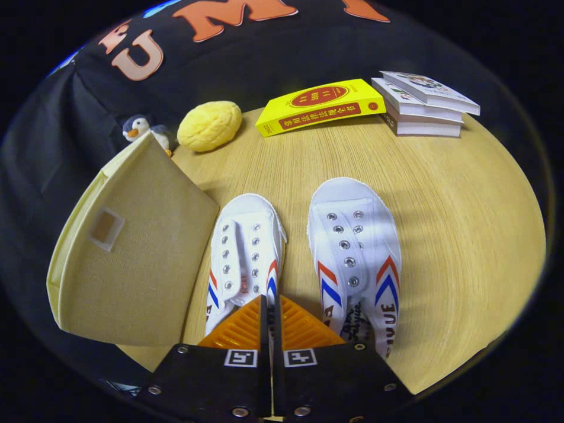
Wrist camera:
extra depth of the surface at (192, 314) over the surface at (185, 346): 5.1 in
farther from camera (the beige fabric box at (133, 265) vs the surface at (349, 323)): the beige fabric box at (133, 265)
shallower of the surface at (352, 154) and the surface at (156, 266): the surface at (156, 266)
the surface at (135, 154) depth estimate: 5.9 in
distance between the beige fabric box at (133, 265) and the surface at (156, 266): 1.2 in
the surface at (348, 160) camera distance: 10.3 in
